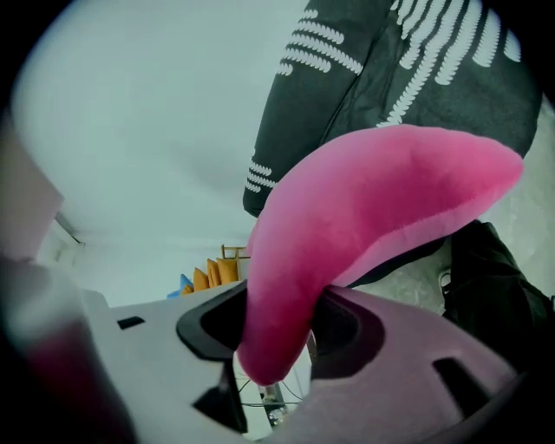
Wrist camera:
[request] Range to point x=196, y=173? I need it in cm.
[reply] Roughly 65 centimeters.
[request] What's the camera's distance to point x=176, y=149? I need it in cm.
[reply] The camera is 51 centimeters from point x=176, y=149.
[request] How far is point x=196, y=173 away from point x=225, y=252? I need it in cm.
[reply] Somewhere around 72 centimeters.
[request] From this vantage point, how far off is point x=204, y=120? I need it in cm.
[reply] I'd say 46 centimeters.
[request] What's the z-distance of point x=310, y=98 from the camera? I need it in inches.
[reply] 16 inches or so.
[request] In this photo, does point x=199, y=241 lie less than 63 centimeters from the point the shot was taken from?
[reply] No.
